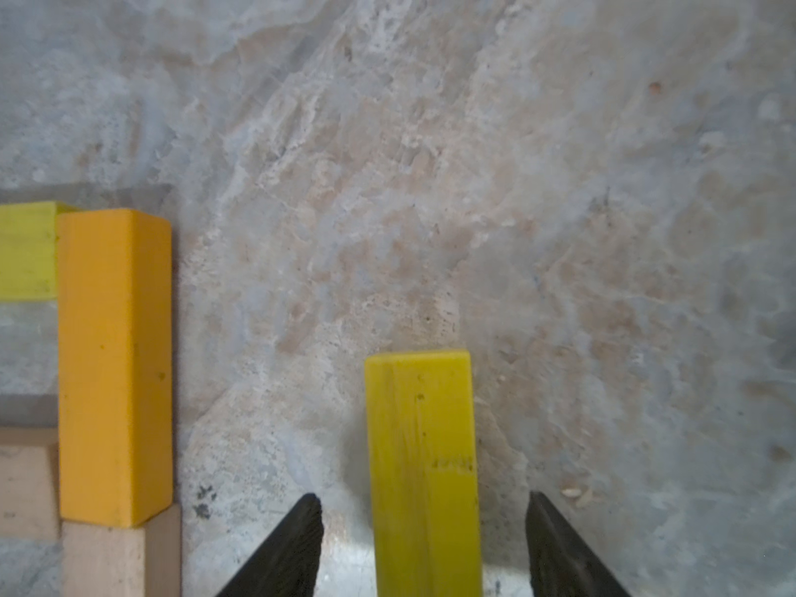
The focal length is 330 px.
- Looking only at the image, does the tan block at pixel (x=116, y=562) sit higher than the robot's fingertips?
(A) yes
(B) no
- (B) no
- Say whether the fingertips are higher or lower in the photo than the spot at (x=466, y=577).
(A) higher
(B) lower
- (A) higher
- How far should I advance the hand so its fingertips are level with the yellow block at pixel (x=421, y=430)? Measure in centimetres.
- 0.5 cm
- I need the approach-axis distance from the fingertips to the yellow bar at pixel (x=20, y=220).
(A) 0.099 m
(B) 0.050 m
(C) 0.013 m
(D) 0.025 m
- (B) 0.050 m
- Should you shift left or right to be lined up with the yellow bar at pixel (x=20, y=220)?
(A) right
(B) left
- (B) left
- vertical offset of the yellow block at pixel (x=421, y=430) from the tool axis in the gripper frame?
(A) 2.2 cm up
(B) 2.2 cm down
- (A) 2.2 cm up
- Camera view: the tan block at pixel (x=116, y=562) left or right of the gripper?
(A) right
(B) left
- (B) left
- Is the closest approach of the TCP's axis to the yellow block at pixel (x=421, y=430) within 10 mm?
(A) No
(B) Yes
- (A) No
